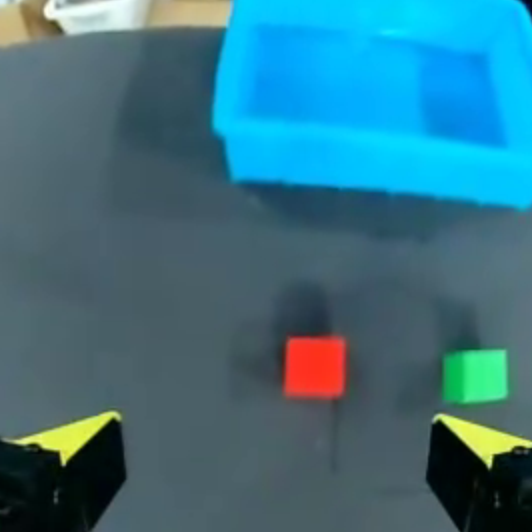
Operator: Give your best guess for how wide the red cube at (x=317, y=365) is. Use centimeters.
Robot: Approximately 3.3 cm
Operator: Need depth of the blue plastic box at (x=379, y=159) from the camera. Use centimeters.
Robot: Approximately 23.4 cm
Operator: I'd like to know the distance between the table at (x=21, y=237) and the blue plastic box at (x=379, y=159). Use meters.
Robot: Approximately 0.248 m
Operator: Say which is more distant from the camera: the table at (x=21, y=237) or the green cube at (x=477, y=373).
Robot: The table
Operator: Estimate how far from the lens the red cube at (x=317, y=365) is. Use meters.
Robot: Approximately 0.218 m
